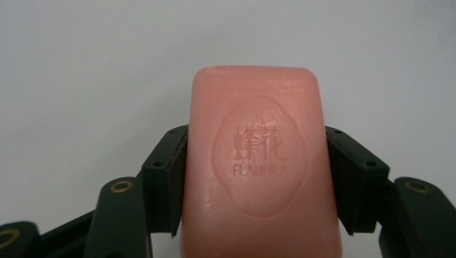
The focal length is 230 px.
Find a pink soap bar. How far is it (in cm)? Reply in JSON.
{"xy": [260, 213], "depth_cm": 6.6}
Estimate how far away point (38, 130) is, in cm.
13.8
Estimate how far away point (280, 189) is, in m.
0.07
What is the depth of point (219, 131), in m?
0.07
